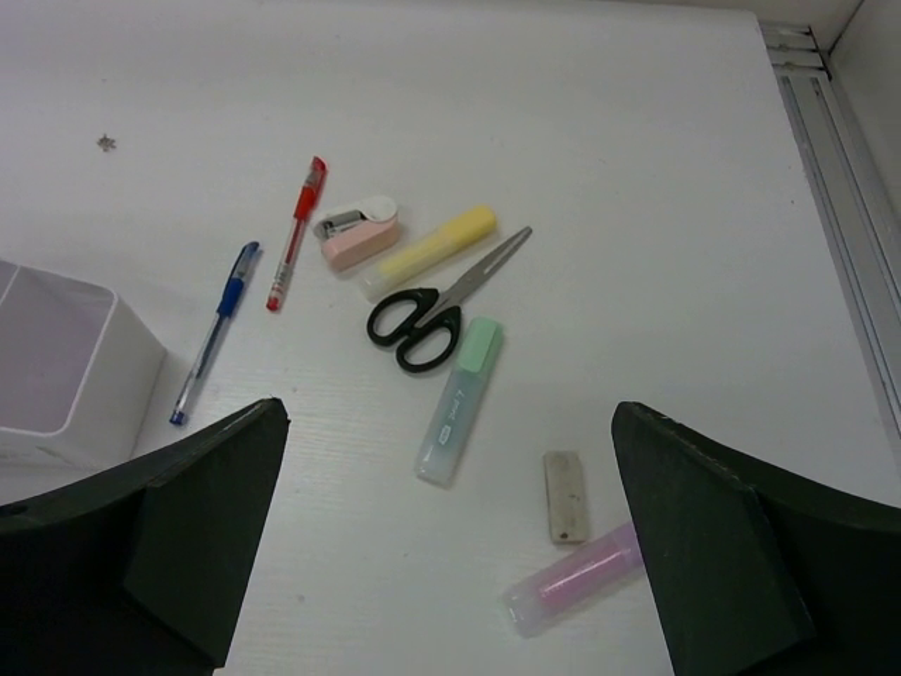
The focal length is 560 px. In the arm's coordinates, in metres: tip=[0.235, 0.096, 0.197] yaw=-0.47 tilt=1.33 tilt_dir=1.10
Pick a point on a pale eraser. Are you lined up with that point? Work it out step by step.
Pale eraser: at (568, 506)
Spot straight below the gripper: (443, 528)
Offset right in the picture ≈ 0.074 m
Offset up in the picture ≈ 0.011 m
Picture right, in the arm's axes = (cos(yaw), sin(yaw)) = (cos(-0.47), sin(-0.47)) = (0.892, -0.453)
Picture up, in the arm's axes = (-sin(yaw), cos(yaw)) = (0.453, 0.892)
Move = offset right × picture right + offset up × picture up = 0.074 × (0.892, -0.453) + 0.011 × (0.453, 0.892) = (0.071, -0.024) m
New position = tip + move = (0.235, 0.096) + (0.071, -0.024) = (0.306, 0.072) m
Distance to move = √(0.071² + (-0.024)²) = 0.075 m
Lined up (within 0.02 m)? 0.075 ≥ 0.02, so no
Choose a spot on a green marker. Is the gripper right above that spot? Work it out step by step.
Green marker: at (442, 447)
Spot straight below the gripper: (443, 528)
Offset right in the picture ≈ 0.000 m
Offset up in the picture ≈ 0.047 m
Picture right, in the arm's axes = (cos(yaw), sin(yaw)) = (cos(-0.47), sin(-0.47)) = (0.892, -0.453)
Picture up, in the arm's axes = (-sin(yaw), cos(yaw)) = (0.453, 0.892)
Move = offset right × picture right + offset up × picture up = 0.000 × (0.892, -0.453) + 0.047 × (0.453, 0.892) = (0.021, 0.042) m
New position = tip + move = (0.235, 0.096) + (0.021, 0.042) = (0.256, 0.138) m
Distance to move = √(0.021² + 0.042²) = 0.047 m
Lined up (within 0.02 m)? 0.047 ≥ 0.02, so no
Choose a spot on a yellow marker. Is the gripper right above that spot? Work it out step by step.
Yellow marker: at (470, 226)
Spot straight below the gripper: (443, 528)
Offset right in the picture ≈ 0.019 m
Offset up in the picture ≈ 0.216 m
Picture right, in the arm's axes = (cos(yaw), sin(yaw)) = (cos(-0.47), sin(-0.47)) = (0.892, -0.453)
Picture up, in the arm's axes = (-sin(yaw), cos(yaw)) = (0.453, 0.892)
Move = offset right × picture right + offset up × picture up = 0.019 × (0.892, -0.453) + 0.216 × (0.453, 0.892) = (0.115, 0.184) m
New position = tip + move = (0.235, 0.096) + (0.115, 0.184) = (0.350, 0.280) m
Distance to move = √(0.115² + 0.184²) = 0.217 m
Lined up (within 0.02 m)? 0.217 ≥ 0.02, so no
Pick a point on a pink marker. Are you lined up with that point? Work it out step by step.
Pink marker: at (601, 562)
Spot straight below the gripper: (443, 528)
Offset right in the picture ≈ 0.091 m
Offset up in the picture ≈ -0.020 m
Picture right, in the arm's axes = (cos(yaw), sin(yaw)) = (cos(-0.47), sin(-0.47)) = (0.892, -0.453)
Picture up, in the arm's axes = (-sin(yaw), cos(yaw)) = (0.453, 0.892)
Move = offset right × picture right + offset up × picture up = 0.091 × (0.892, -0.453) + (-0.020) × (0.453, 0.892) = (0.072, -0.059) m
New position = tip + move = (0.235, 0.096) + (0.072, -0.059) = (0.307, 0.037) m
Distance to move = √(0.072² + (-0.059)²) = 0.093 m
Lined up (within 0.02 m)? 0.093 ≥ 0.02, so no
